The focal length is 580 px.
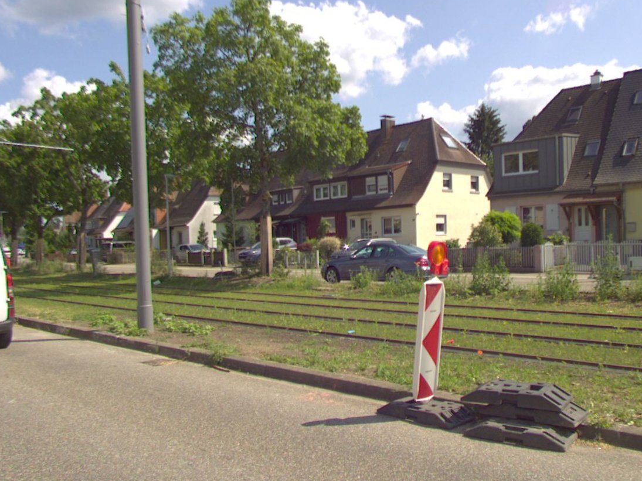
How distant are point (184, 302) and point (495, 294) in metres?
10.1

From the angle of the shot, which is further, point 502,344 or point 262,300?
point 262,300

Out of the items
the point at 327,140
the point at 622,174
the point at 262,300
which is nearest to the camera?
the point at 262,300

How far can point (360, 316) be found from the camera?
13410 millimetres

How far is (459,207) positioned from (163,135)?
1858 cm

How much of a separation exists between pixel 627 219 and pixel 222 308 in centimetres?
1927

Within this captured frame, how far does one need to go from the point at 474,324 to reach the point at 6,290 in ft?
26.5

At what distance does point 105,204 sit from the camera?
4429cm

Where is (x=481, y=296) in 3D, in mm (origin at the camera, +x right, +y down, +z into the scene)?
(4211, 1421, 15037)

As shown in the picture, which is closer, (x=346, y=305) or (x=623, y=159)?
(x=346, y=305)

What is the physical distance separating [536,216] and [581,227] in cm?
261

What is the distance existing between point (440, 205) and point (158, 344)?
28822 mm

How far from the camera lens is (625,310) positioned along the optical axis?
1195 cm

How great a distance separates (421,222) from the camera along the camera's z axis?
116ft

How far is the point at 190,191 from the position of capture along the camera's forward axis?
32563 mm

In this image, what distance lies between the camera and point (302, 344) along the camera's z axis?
10.0 m

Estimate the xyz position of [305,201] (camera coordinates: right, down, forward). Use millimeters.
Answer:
(-1081, -2881, 44909)

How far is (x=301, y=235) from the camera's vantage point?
4382 cm

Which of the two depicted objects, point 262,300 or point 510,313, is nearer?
point 510,313

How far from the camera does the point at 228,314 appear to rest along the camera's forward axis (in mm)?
15509

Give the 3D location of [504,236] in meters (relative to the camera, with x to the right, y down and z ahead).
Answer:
(8.27, -0.17, 25.65)

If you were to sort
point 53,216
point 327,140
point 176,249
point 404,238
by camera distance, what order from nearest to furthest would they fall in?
point 327,140 < point 404,238 < point 53,216 < point 176,249

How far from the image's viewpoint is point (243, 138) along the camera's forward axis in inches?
1007
